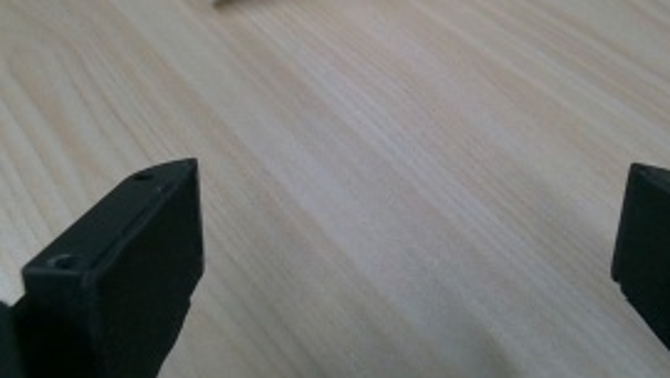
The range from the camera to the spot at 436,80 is 17.1 centimeters.
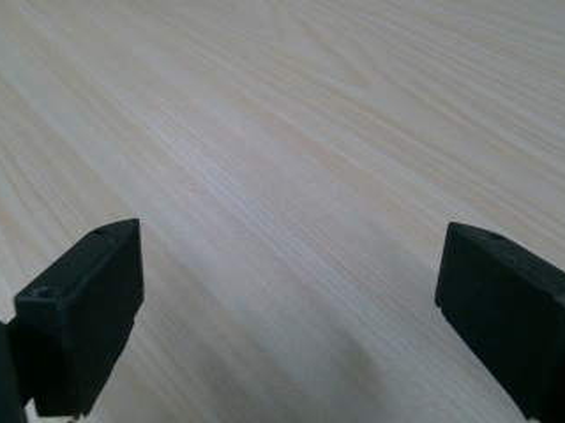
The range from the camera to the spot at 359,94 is 19.7 centimeters.
